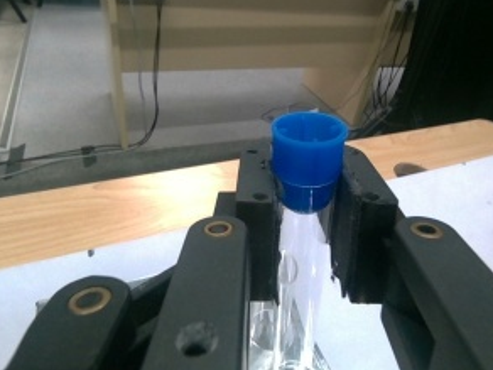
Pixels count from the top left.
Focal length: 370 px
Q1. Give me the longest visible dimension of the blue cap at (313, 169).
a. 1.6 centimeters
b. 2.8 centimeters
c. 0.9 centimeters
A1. b

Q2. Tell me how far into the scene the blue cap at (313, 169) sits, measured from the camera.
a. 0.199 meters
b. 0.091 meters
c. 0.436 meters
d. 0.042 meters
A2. b

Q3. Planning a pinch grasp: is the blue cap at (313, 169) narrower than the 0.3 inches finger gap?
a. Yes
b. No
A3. b

